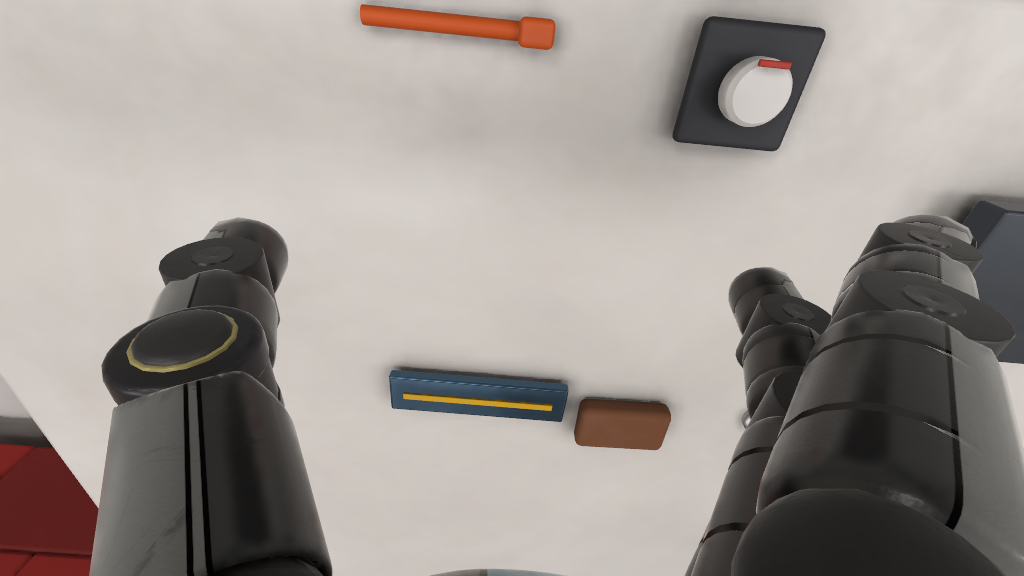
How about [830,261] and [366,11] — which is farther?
[830,261]

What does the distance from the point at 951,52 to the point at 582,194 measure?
0.872ft

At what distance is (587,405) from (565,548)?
1.071 ft

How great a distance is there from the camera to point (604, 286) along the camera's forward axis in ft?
1.34

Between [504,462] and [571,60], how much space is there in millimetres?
457

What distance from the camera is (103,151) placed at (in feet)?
1.16

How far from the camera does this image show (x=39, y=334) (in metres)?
0.46

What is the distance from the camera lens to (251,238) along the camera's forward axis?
14.0cm

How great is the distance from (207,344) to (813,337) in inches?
5.85

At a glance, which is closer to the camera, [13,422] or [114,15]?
[114,15]

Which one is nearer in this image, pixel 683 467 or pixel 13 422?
pixel 683 467

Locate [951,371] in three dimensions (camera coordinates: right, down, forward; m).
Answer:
(0.062, 0.012, 0.061)

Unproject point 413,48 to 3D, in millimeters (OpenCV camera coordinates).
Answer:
(-69, -169, 308)

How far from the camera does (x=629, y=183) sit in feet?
1.17

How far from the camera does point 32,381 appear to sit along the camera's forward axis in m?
0.50

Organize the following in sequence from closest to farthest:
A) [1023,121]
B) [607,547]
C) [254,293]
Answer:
[254,293]
[1023,121]
[607,547]

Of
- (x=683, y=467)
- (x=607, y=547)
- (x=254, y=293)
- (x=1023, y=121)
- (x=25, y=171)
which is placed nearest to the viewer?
(x=254, y=293)

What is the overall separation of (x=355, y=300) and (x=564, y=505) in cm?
40.5

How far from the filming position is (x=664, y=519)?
615 mm

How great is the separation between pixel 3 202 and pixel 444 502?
557mm

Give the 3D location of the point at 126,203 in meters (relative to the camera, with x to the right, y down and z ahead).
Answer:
(-0.332, -0.073, 0.377)

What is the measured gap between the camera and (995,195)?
354mm

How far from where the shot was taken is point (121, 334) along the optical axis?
0.46 metres
